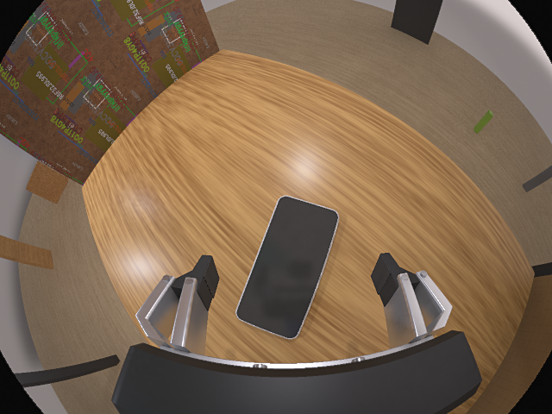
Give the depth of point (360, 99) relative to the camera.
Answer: 269mm.
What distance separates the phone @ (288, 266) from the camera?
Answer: 198mm.
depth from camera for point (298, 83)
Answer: 296mm.
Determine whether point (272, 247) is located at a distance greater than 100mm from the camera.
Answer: Yes.
